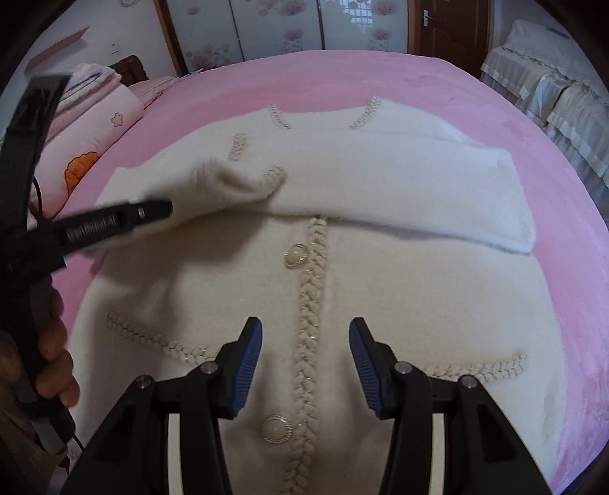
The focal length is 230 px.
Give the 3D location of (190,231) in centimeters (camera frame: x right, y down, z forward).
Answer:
(-12.6, -3.5, 23.3)

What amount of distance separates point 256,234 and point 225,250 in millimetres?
33

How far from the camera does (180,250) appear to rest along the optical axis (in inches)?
8.73

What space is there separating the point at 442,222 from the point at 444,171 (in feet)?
0.28

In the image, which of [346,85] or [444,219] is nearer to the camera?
[444,219]

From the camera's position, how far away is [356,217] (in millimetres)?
208

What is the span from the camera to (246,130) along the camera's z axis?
33.5 cm

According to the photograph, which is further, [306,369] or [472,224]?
[472,224]

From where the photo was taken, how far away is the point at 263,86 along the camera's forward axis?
1.777 ft

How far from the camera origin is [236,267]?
20.2cm

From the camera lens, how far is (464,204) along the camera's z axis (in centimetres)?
20.4

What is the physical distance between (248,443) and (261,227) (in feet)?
0.62

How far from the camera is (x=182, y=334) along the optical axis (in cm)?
17.5

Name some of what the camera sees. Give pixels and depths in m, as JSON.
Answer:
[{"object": "pink bed", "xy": [381, 80], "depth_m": 0.491}]

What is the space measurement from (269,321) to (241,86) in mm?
776

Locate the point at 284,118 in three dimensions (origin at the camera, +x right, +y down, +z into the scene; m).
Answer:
(-0.036, -0.254, 0.354)

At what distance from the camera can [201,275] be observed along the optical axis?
0.665 feet

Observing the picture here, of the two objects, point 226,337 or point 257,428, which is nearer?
point 257,428
